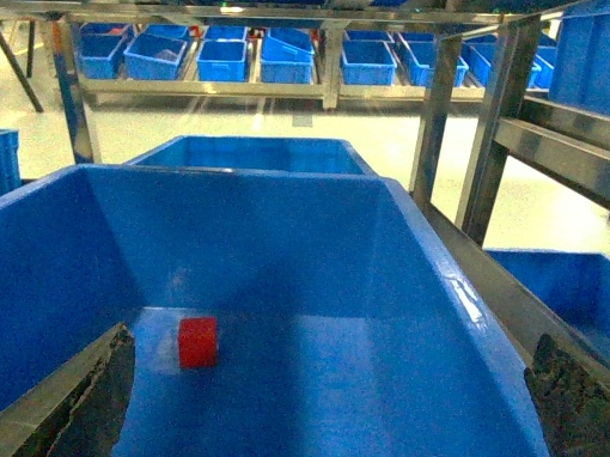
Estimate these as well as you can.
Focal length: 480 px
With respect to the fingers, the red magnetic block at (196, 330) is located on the left.
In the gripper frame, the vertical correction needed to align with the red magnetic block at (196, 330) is 24.0 centimetres down.
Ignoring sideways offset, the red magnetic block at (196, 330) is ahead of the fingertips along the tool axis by 28.0 centimetres.
